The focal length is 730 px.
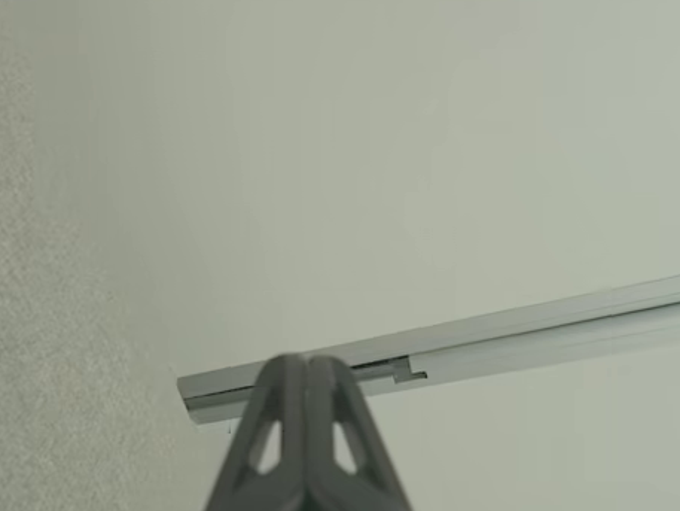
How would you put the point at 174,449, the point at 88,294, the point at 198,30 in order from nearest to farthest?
the point at 88,294
the point at 174,449
the point at 198,30

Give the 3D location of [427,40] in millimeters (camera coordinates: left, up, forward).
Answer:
(-77, 186, 660)

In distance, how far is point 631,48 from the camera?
65.5cm

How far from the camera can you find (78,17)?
2.185ft

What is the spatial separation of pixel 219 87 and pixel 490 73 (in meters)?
0.243

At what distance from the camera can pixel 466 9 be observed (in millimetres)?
651

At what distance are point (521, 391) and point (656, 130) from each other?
11.31 inches

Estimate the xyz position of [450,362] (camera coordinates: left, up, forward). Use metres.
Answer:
(-0.117, -0.113, 0.769)

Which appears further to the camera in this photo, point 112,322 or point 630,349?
point 630,349

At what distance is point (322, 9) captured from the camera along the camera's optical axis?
2.153 ft

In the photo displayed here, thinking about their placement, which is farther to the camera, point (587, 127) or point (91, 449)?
point (587, 127)

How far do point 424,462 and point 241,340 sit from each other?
0.248 metres

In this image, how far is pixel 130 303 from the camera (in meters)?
0.398

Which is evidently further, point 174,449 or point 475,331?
point 475,331

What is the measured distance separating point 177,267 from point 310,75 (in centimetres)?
23.1

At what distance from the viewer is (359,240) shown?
72.4 cm

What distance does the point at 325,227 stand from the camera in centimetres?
72.2

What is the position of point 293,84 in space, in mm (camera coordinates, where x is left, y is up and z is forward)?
(41, 154, 678)

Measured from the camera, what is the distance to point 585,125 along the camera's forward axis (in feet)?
2.226

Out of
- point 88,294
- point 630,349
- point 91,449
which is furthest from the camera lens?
point 630,349

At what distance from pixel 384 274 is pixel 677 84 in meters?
0.312

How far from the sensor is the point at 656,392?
756 millimetres

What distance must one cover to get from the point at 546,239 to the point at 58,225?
19.59 inches
